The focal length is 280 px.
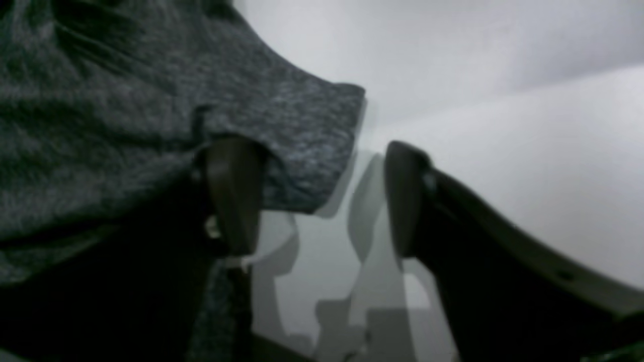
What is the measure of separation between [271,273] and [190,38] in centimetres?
10.1

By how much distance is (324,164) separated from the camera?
0.10 m

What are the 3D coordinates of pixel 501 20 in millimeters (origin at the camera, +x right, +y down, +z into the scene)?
(68, -61, 104)

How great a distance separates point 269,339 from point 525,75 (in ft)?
0.48

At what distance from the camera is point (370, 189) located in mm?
113

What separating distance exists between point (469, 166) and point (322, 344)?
0.10 m

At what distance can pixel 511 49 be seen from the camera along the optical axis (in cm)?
10.4

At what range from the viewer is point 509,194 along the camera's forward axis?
10.7 cm

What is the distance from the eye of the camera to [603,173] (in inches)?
4.09

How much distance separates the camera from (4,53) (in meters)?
0.11

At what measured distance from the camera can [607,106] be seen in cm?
10.3

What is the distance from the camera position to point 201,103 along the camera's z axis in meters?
0.11

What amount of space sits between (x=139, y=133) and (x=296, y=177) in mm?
65

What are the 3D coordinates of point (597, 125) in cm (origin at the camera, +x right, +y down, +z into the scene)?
(10.4, -2.1, 10.3)

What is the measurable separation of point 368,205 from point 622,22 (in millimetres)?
117

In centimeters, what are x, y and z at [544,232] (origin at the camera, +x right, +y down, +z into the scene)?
(8.7, 2.0, 10.7)

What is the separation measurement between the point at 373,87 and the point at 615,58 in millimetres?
91

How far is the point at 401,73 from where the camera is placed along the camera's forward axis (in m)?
0.11
